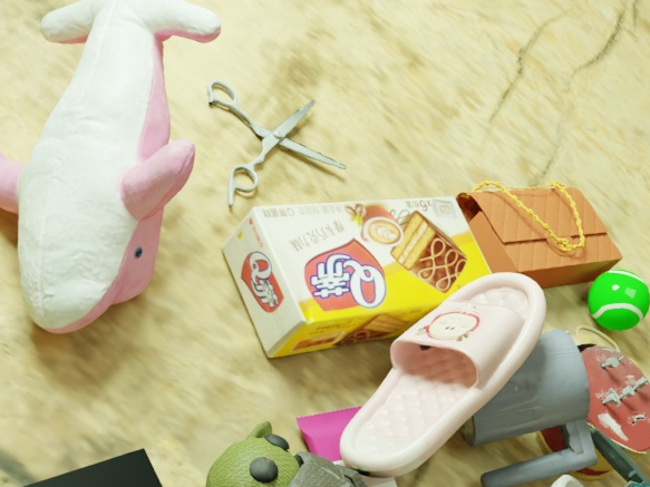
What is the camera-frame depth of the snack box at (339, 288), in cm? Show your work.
Opposite edges: (237, 289), (479, 245)
True span across the view: about 21.3 cm
Apparent span = sqrt((479 - 237)^2 + (289 - 245)^2) = 246 px
Focal length: about 1020 px
Distance = focal length * true span / apparent span = 1020 * 21.3 / 246 = 88.3 cm
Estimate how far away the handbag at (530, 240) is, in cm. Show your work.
Opposite edges: (457, 196), (621, 259)
True span across the view: about 18.3 cm
Apparent span = sqrt((621 - 457)^2 + (259 - 196)^2) = 176 px
Distance = focal length * true span / apparent span = 1020 * 18.3 / 176 = 106.1 cm
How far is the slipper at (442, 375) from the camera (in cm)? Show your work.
Opposite edges: (344, 463), (534, 280)
True span across the view: about 21.0 cm
Apparent span = sqrt((534 - 344)^2 + (463 - 280)^2) = 264 px
Distance = focal length * true span / apparent span = 1020 * 21.0 / 264 = 81.1 cm
